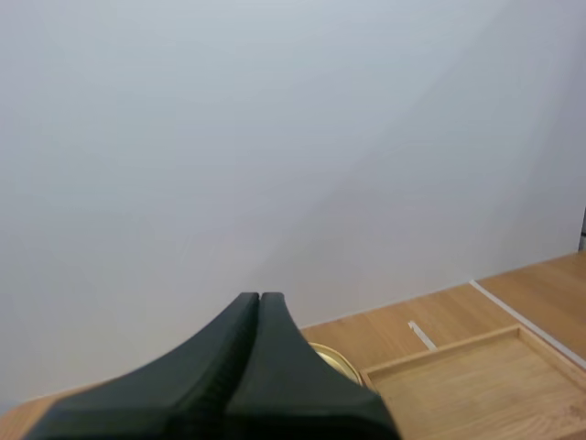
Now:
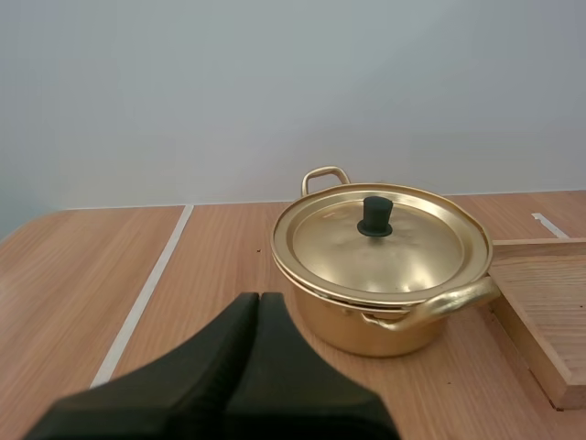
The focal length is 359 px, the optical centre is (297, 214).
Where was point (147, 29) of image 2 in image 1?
[95, 253]
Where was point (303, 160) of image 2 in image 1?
hidden
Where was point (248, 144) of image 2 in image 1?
[187, 313]
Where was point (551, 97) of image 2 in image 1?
[400, 240]
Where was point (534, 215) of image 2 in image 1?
[409, 324]
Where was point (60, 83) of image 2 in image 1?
[21, 302]
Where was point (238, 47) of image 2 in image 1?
[169, 251]
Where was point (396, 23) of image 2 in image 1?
[283, 217]
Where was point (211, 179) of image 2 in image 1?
[161, 345]
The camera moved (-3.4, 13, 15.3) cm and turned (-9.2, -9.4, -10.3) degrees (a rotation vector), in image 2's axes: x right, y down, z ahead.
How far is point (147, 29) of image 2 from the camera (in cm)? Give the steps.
Match in image 1: (95, 253)
Lens distortion: small
Corrected for the turn = (95, 253) rotated by (9.2, 9.4, 10.3) degrees = (168, 166)
Parallax in y = 166 - 29 = 137 px
Pixels from centre = 166 - 214 = -48 px
Depth = (focal length * move down - pixels from centre * move ahead) / parallax = (359 * 13 - (-48) * 15.3) / 137 = (4667 - (-734.4)) / 137 = 5401.4 / 137 = 39.4 cm
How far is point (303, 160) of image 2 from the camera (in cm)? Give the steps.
Match in image 1: hidden, so can't triangulate
Depth ≈ 47.4 cm
